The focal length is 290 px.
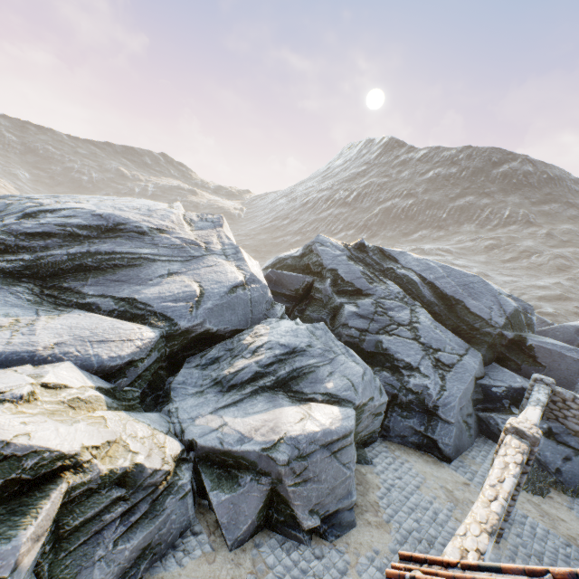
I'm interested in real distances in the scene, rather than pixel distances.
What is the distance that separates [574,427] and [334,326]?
997 centimetres

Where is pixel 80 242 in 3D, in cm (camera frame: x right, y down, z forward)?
(-850, -190, 1180)

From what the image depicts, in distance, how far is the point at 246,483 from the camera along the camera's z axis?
6.62 meters

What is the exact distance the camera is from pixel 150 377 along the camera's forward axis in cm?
932

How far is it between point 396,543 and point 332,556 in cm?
181

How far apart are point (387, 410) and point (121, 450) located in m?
9.29

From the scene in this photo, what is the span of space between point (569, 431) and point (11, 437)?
55.1ft

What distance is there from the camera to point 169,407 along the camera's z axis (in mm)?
8492

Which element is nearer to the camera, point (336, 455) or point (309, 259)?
point (336, 455)

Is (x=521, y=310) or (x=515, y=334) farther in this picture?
(x=521, y=310)

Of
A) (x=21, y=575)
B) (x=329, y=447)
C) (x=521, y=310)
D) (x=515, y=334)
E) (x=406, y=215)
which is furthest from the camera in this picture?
(x=406, y=215)

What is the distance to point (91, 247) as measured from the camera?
453 inches

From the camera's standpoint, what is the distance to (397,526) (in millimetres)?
7656

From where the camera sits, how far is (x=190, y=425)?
774 centimetres

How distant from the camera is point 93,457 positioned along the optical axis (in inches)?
205

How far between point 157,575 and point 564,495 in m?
13.0

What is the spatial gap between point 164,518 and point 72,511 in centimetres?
197

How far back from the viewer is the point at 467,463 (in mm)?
10688

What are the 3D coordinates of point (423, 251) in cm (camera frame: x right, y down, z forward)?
(2490, -713, 5366)

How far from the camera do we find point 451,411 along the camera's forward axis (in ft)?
35.0

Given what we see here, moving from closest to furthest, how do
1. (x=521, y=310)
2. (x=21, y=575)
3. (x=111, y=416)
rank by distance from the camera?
(x=21, y=575) → (x=111, y=416) → (x=521, y=310)

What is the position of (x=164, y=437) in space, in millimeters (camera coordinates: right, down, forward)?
(-3035, 3583, 7012)

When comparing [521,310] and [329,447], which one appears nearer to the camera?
[329,447]
